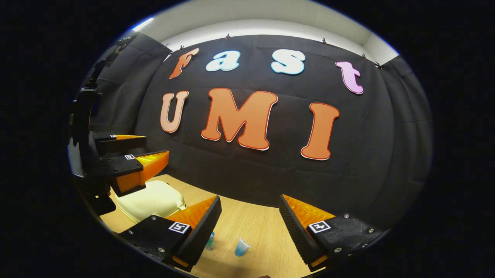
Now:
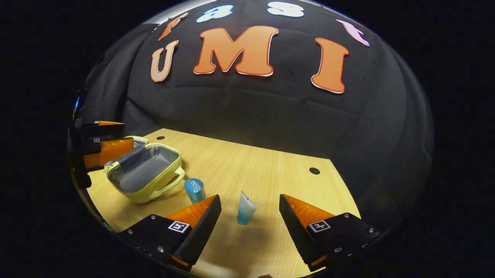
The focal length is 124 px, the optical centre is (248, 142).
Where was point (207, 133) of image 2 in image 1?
[209, 189]
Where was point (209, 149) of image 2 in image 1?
hidden
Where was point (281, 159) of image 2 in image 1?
[271, 215]
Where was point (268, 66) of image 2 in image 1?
[266, 141]
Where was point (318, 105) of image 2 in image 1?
[305, 172]
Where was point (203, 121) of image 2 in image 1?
[206, 179]
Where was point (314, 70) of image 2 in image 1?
[304, 141]
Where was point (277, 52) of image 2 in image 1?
[274, 124]
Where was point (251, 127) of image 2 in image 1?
[248, 189]
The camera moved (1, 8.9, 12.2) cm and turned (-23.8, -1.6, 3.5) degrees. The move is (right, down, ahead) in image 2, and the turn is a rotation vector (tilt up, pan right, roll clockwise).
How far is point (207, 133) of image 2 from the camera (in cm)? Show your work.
Same point in image 1: (209, 189)
Lens distortion: too large to triangulate
Depth ≈ 64.0 cm
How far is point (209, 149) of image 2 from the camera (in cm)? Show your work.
Same point in image 1: hidden, so can't triangulate
Depth ≈ 55.6 cm
